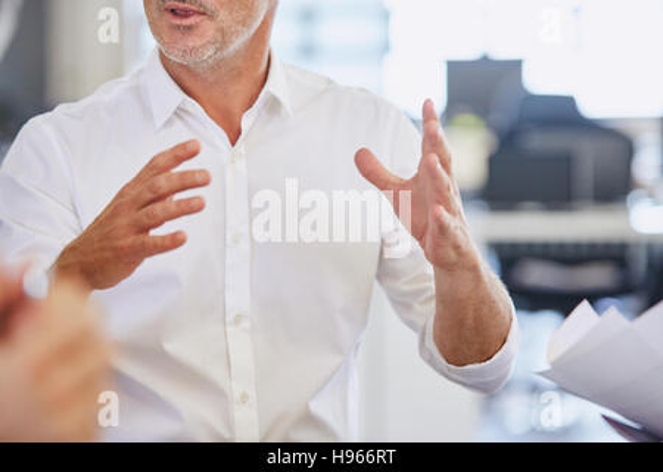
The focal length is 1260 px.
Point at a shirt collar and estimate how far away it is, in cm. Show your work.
Pixel: (176, 96)
Edge pixels: (145, 90), (286, 84)
Apparent span = √((286 − 145)² + (90 − 84)²) = 141 px
True span ≈ 15.4 cm
Depth = focal length × true span / apparent span = 1260 × 15.4 / 141 = 137.6 cm
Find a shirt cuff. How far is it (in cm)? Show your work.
Pixel: (473, 372)
Edge pixels: (422, 356), (513, 365)
Apparent span = √((513 − 422)² + (365 − 356)²) = 91 px
True span ≈ 10.2 cm
Depth = focal length × true span / apparent span = 1260 × 10.2 / 91 = 141.2 cm
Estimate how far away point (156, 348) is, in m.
1.378
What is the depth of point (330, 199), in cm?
138.8
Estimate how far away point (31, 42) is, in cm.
154.1
